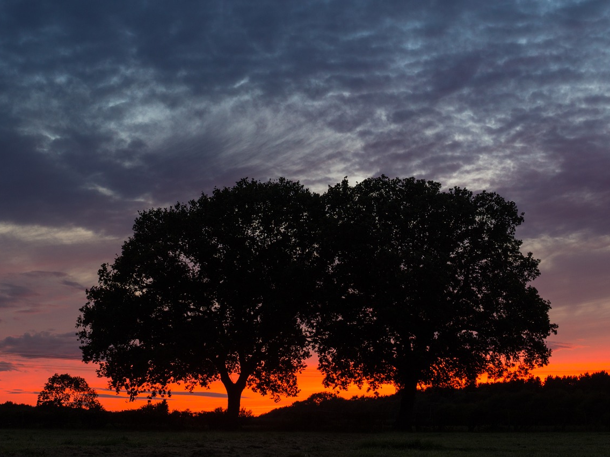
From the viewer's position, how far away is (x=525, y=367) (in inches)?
1901

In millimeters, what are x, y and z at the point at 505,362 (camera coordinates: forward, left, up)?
(47842, -16133, -10782)

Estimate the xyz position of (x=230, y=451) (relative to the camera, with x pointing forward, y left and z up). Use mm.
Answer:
(22810, 2860, -8541)

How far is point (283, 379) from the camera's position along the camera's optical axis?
170ft

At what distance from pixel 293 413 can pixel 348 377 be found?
5.61 meters

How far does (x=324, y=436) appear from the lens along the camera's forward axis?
132ft

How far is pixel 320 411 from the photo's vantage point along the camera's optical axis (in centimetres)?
5258

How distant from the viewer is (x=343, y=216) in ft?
161

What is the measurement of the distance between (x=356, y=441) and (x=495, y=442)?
8219 millimetres

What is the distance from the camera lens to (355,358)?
47.3 meters

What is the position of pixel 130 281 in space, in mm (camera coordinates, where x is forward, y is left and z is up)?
(48767, 14200, -4358)

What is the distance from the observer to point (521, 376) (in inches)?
1909

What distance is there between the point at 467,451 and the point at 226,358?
27431 millimetres

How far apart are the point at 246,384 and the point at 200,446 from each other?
26182mm

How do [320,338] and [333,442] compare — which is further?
[320,338]

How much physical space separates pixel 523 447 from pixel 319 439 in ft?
39.9

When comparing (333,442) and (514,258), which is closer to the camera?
(333,442)

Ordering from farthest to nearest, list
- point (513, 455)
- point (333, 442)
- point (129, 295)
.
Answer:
1. point (129, 295)
2. point (333, 442)
3. point (513, 455)

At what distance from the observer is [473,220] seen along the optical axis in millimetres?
48024

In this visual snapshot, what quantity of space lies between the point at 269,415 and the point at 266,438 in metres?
18.8

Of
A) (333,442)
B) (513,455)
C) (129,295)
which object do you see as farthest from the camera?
(129,295)

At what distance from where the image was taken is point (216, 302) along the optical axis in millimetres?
49293
